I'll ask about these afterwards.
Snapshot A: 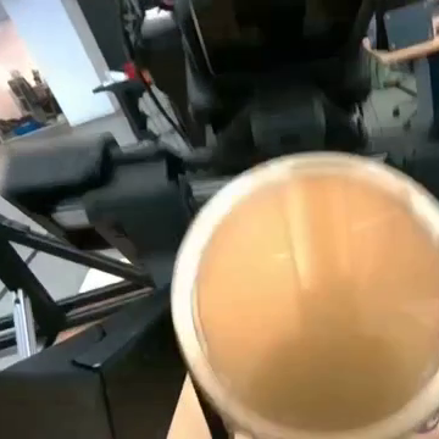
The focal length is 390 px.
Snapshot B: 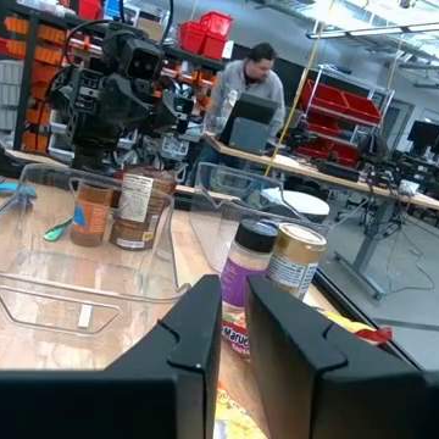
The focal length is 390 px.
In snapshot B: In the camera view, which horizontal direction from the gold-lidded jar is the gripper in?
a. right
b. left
b. left
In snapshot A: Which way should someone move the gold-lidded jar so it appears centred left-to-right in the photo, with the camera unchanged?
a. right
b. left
b. left
